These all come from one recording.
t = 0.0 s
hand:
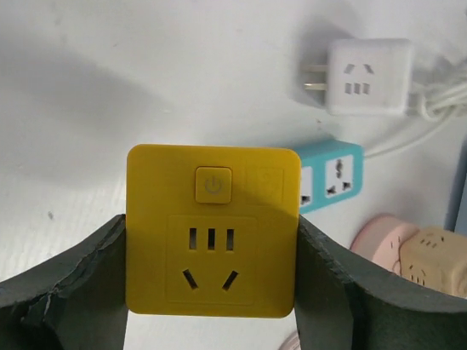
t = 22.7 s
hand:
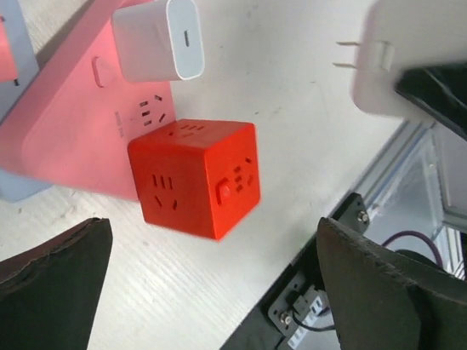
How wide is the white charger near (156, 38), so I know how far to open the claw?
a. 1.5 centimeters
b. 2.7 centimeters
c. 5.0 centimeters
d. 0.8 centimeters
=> c
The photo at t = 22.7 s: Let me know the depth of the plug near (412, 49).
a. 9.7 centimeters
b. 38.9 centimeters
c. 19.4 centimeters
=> c
